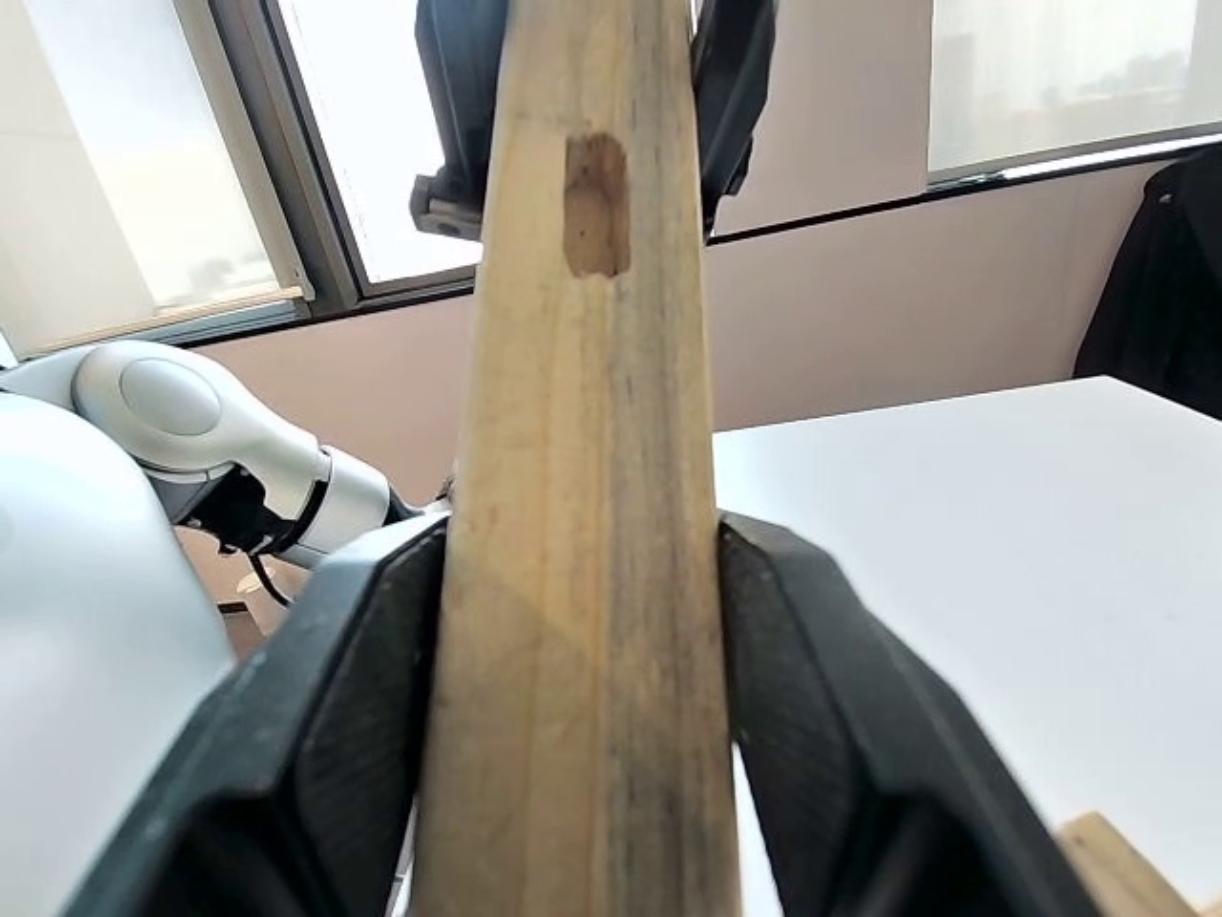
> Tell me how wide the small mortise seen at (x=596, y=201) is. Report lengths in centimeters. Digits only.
1.2
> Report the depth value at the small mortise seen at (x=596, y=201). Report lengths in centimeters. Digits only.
11.1
